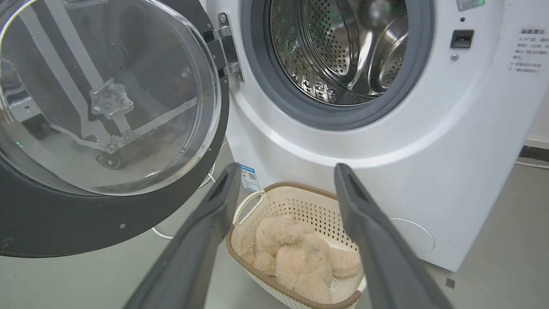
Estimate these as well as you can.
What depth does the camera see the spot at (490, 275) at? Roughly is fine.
477 mm
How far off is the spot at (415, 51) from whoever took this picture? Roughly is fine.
312 mm
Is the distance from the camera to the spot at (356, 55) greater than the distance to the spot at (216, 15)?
Yes
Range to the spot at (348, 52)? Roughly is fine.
702 mm
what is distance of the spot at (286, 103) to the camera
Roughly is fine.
513 mm
